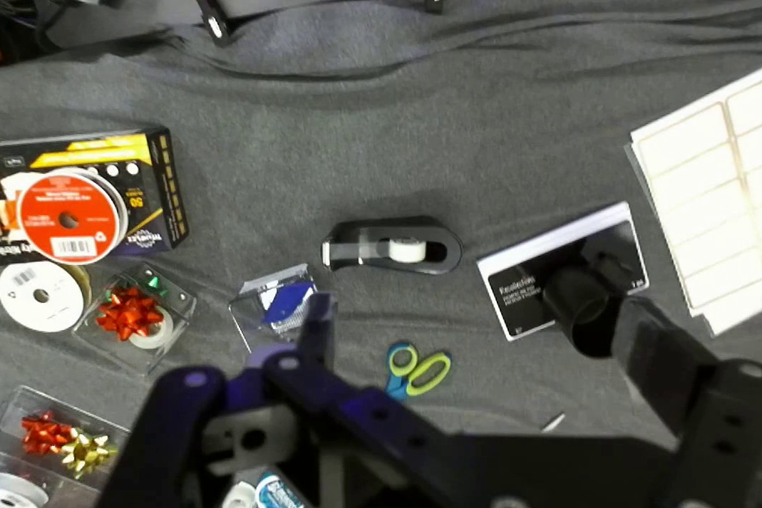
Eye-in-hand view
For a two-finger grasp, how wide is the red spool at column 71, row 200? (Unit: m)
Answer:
It measures about 0.097 metres.
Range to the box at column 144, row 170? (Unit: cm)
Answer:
It's about 55.7 centimetres away.
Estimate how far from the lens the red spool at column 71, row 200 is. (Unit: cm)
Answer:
Roughly 53.5 centimetres.
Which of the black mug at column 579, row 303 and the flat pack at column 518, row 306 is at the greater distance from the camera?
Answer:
My answer is the flat pack.
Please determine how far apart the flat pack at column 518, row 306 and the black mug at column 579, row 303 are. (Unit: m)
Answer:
About 0.105 metres.
